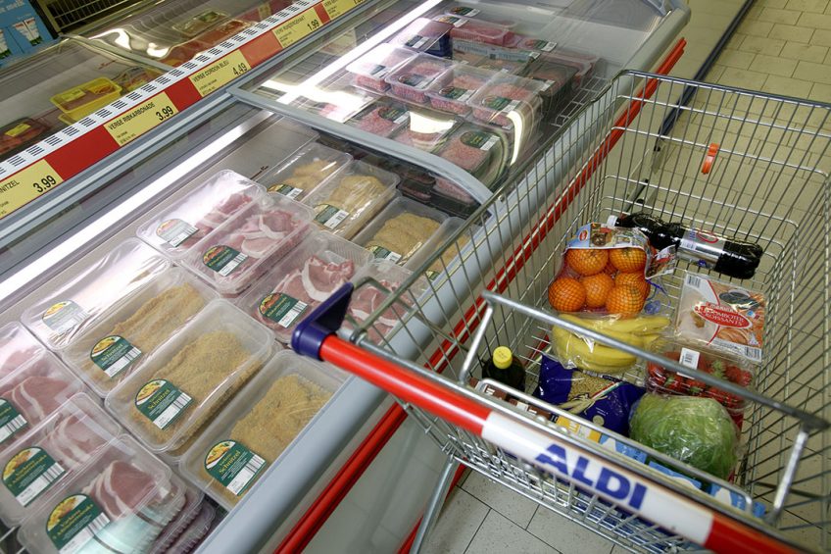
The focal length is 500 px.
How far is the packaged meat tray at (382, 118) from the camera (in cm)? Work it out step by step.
Edges: (347, 122), (408, 122)
Real size ~ 23.8 cm
Apparent size = 408 - 347 = 61 px
Depth = focal length * real size / apparent size = 500 * 23.8 / 61 = 195.1 cm
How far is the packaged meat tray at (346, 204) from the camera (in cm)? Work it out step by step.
Edges: (321, 227), (380, 168)
Real size ~ 32.0 cm
Apparent size = sqrt((380 - 321)**2 + (227 - 168)**2) = 83 px
Depth = focal length * real size / apparent size = 500 * 32.0 / 83 = 192.8 cm
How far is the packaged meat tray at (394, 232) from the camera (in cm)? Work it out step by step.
Edges: (423, 204), (378, 258)
Real size ~ 25.5 cm
Apparent size = sqrt((423 - 378)**2 + (258 - 204)**2) = 70 px
Depth = focal length * real size / apparent size = 500 * 25.5 / 70 = 182.1 cm
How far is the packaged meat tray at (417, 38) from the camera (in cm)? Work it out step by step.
Edges: (391, 40), (453, 54)
Real size ~ 29.9 cm
Apparent size = sqrt((453 - 391)**2 + (54 - 40)**2) = 64 px
Depth = focal length * real size / apparent size = 500 * 29.9 / 64 = 233.6 cm
